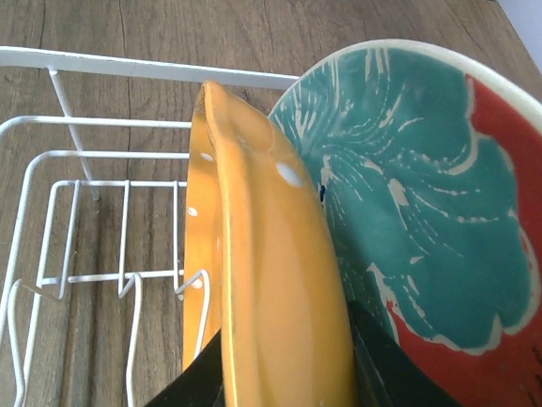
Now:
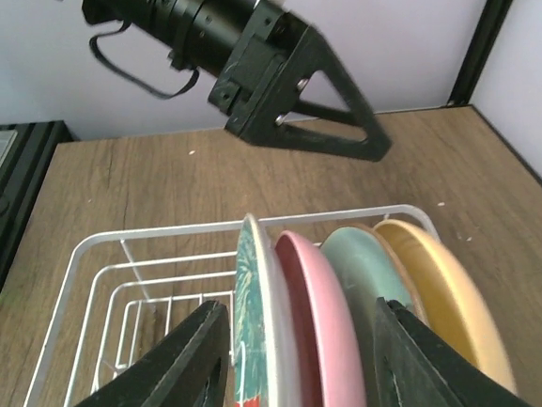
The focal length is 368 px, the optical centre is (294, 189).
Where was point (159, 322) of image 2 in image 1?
[105, 215]
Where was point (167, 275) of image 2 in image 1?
[117, 148]
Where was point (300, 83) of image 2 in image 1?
moved
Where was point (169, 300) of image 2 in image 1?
[125, 184]
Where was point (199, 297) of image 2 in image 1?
[172, 185]
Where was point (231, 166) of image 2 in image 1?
[211, 7]
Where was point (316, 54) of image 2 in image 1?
moved
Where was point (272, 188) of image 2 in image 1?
[269, 49]
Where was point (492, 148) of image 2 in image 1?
[518, 57]
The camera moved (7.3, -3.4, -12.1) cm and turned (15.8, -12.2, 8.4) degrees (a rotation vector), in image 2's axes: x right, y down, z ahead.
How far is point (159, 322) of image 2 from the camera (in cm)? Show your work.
Same point in image 1: (105, 215)
Lens distortion: small
Corrected for the turn = (105, 215) rotated by (-15.8, 12.2, -8.4) degrees = (200, 337)
Shift in x = 200 - 159 = 41 px
Pixels from centre = 200 - 294 = -94 px
Depth = (focal length * move right - pixels from centre * move ahead) / shift = (368 * 7.3 - (-94) * (-12.1)) / 41 = (2686.4 - 1137.4) / 41 = 1549 / 41 = 37.8 cm
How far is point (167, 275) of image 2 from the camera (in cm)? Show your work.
Same point in image 1: (117, 148)
Lens distortion: small
Corrected for the turn = (117, 148) rotated by (-15.8, 12.2, -8.4) degrees = (207, 269)
Shift in x = 207 - 167 = 40 px
Pixels from centre = 207 - 294 = -87 px
Depth = (focal length * move right - pixels from centre * move ahead) / shift = (368 * 7.3 - (-87) * (-12.1)) / 40 = (2686.4 - 1052.7) / 40 = 1633.7 / 40 = 40.8 cm
